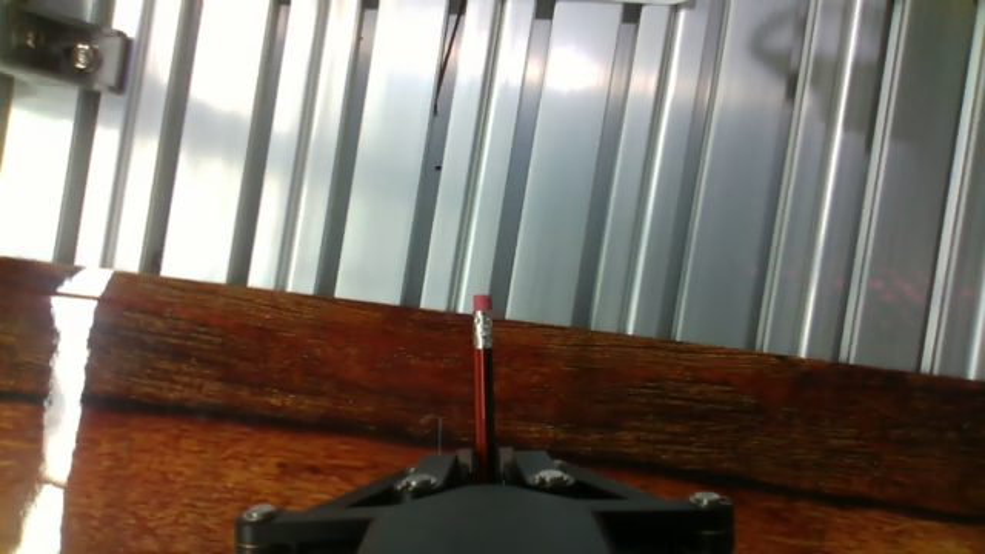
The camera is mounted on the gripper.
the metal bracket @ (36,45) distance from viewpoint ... 29.2 cm
